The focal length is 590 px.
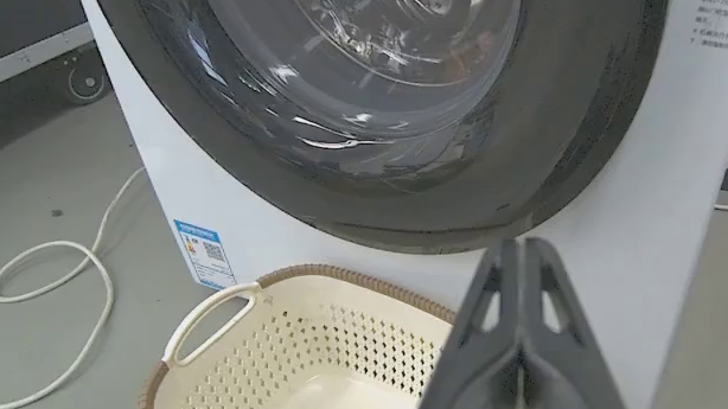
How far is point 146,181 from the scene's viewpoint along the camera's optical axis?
3.801 ft

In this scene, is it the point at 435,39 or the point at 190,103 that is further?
the point at 190,103

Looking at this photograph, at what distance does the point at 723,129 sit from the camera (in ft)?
1.16

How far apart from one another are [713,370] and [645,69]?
50.3cm

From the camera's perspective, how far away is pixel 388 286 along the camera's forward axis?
24.33 inches

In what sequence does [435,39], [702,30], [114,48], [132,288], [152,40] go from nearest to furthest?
[702,30] → [435,39] → [152,40] → [114,48] → [132,288]

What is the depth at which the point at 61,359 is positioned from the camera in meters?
0.83

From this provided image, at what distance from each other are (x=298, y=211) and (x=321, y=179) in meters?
0.06

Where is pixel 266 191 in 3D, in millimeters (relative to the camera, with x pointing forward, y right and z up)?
(596, -90, 12)

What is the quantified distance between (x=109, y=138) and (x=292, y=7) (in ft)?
2.88

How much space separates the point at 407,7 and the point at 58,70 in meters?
1.14

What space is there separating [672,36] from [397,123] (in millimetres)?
249

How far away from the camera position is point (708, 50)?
1.099 ft

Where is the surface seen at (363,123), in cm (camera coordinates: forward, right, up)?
(54.6, 0.1, 7.3)

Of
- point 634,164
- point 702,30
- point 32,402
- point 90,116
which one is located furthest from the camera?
point 90,116

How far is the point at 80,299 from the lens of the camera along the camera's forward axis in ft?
3.02

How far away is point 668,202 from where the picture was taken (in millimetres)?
407

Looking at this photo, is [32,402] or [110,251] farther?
[110,251]

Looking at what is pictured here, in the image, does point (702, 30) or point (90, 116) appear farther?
point (90, 116)

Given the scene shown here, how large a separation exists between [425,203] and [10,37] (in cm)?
106.0

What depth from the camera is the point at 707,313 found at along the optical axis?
0.71m

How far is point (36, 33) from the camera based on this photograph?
1.27 m

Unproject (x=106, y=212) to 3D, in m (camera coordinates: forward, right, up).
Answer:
(1.090, -0.418, -0.015)
